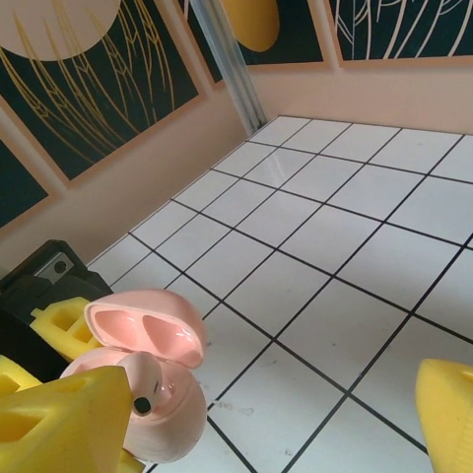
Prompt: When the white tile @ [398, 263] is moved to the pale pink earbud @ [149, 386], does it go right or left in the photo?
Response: left

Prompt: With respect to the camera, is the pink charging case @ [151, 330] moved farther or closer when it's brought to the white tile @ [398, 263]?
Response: farther

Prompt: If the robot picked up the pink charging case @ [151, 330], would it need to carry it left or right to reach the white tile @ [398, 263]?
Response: right

